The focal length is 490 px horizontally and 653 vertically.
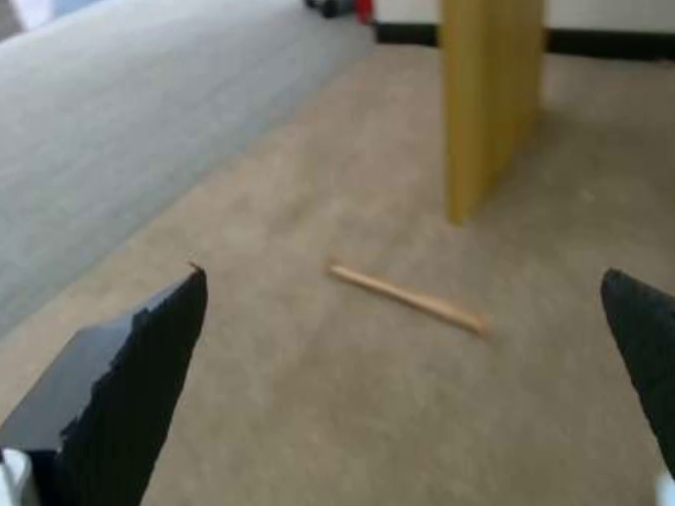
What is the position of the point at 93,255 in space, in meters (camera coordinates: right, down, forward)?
(-0.466, 0.004, 0.942)

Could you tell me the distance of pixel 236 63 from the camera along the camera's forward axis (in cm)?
163.7

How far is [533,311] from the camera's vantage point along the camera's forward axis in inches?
23.93

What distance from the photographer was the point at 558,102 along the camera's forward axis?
1.00 metres

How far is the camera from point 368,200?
873 mm

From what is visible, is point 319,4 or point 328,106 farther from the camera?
point 319,4

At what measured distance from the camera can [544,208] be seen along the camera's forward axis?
2.475 ft

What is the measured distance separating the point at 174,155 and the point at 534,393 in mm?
958

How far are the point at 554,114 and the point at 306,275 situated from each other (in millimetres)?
587

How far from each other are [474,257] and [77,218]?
845 millimetres

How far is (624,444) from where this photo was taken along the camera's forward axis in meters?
0.46

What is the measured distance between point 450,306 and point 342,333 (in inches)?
5.84

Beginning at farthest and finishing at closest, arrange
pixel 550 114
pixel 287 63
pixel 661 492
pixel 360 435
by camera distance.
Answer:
pixel 287 63 → pixel 550 114 → pixel 360 435 → pixel 661 492

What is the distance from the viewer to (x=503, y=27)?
769 mm

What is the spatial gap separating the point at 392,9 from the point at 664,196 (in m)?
0.90

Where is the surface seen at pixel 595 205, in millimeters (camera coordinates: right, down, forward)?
(404, -56, 732)

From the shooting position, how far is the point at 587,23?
1.11 m

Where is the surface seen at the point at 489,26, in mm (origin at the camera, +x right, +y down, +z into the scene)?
(230, -257, 726)

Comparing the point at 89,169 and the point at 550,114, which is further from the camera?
the point at 89,169

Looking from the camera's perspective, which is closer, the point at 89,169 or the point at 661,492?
the point at 661,492

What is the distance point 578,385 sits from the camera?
51.6 cm

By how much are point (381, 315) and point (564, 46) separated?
0.83 metres

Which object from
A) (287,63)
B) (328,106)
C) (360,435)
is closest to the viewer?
(360,435)
